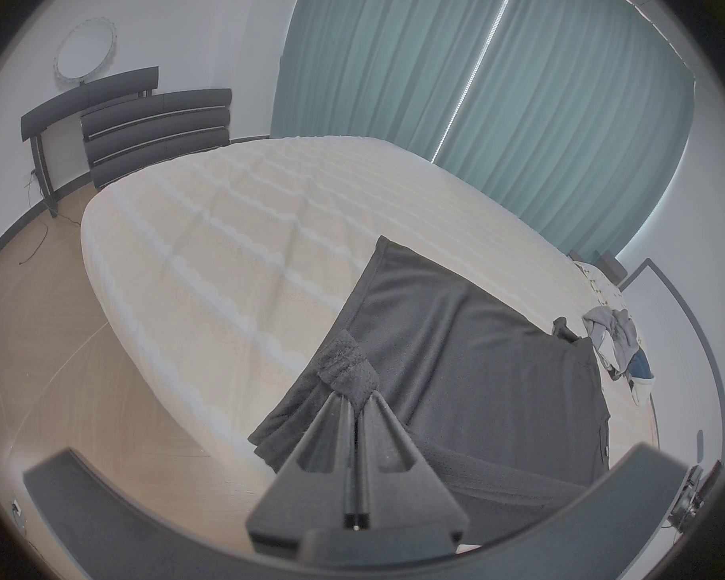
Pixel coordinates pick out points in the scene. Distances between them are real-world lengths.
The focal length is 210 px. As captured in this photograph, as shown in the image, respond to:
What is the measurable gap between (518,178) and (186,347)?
180.9 cm

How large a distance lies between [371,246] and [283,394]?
22.9cm

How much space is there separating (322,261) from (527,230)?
3.896 ft

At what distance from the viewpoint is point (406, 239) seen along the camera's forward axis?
351mm

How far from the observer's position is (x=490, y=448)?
5.77 inches

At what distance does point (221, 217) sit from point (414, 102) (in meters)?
1.628

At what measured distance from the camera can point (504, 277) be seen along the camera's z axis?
0.400 metres

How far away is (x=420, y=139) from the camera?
4.190 feet

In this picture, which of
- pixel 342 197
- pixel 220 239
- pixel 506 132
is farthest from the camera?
pixel 506 132

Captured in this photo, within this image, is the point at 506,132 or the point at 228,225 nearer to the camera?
the point at 228,225

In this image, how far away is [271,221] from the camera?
0.867 ft

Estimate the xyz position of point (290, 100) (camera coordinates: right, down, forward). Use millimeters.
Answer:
(-656, -1769, 1429)

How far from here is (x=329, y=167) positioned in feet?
1.565

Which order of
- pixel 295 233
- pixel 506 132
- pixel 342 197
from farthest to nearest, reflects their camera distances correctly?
pixel 506 132 > pixel 342 197 > pixel 295 233

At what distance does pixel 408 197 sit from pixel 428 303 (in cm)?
35.4

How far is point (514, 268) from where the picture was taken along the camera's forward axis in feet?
1.501

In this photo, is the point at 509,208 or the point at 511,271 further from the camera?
the point at 509,208

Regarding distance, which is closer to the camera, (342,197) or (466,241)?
(342,197)

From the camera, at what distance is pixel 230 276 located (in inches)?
7.44

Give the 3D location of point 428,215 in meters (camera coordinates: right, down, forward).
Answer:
(0.157, -0.174, 0.462)

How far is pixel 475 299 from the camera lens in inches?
11.65

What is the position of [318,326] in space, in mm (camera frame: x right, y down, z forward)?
(-41, 35, 193)

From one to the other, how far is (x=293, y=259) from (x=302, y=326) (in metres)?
0.088
